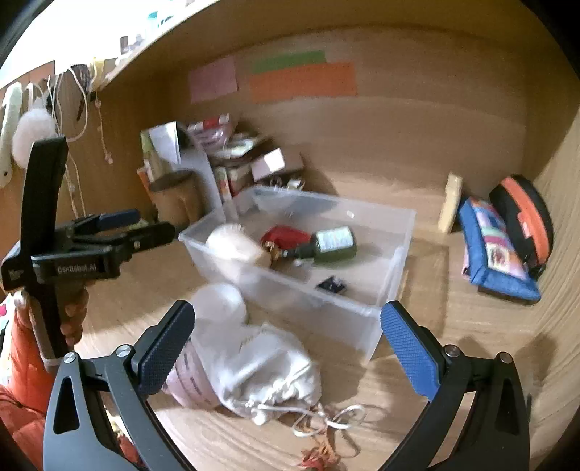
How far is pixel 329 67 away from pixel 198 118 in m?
0.34

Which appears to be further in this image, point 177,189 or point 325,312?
point 177,189

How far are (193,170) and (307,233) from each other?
24.8 cm

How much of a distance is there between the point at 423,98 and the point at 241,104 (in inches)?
13.76

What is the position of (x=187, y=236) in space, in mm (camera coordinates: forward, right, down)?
(275, -131, -6)

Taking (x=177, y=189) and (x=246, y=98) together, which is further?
(x=246, y=98)

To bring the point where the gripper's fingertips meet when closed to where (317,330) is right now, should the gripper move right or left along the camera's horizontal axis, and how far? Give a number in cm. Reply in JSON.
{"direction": "right", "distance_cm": 3.0}

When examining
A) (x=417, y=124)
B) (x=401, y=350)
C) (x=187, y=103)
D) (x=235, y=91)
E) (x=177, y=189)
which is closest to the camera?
(x=401, y=350)

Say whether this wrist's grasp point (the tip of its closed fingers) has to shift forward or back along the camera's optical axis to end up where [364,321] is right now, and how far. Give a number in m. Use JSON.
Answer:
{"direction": "forward", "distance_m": 0.027}

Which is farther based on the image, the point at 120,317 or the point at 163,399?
the point at 120,317

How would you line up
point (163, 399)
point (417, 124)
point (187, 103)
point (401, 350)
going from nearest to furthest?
point (401, 350) < point (163, 399) < point (417, 124) < point (187, 103)

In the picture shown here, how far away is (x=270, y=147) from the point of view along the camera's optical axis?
0.43 m

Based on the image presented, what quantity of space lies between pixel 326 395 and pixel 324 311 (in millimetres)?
79

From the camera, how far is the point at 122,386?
43mm

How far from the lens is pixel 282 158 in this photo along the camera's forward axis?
0.36 m

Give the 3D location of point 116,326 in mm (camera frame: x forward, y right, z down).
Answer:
(237, -246, 124)

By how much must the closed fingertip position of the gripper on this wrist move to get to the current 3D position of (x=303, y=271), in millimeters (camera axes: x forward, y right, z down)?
(165, 22, 4)

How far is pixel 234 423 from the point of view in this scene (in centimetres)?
14.4

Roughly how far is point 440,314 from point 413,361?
0.618 feet

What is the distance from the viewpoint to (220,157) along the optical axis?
36.7 cm

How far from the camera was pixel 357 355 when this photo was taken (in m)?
0.19

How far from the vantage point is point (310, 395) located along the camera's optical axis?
0.14 metres

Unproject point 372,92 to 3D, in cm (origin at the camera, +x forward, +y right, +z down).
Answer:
(28.7, 14.0, -24.2)

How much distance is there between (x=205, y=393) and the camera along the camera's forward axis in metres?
0.13

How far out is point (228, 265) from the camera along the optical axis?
22.9 centimetres

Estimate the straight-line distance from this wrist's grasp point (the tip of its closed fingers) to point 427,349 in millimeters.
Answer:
83

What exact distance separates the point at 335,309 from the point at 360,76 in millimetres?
350
